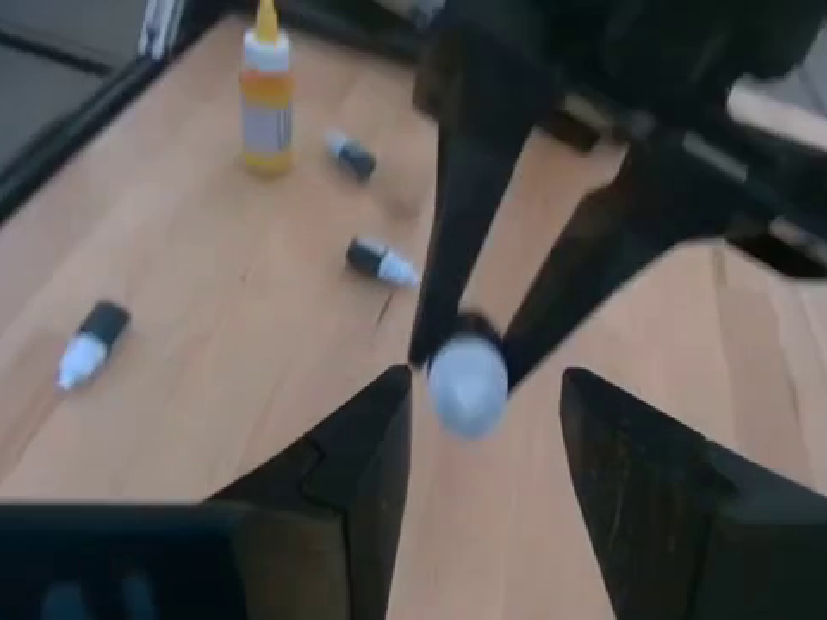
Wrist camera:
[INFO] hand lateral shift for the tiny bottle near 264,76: Left by 12 cm
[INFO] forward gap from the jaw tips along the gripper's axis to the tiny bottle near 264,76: 28 cm
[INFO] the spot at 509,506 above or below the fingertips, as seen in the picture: Below
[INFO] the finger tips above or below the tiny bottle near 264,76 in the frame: Below
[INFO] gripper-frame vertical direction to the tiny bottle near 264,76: Up
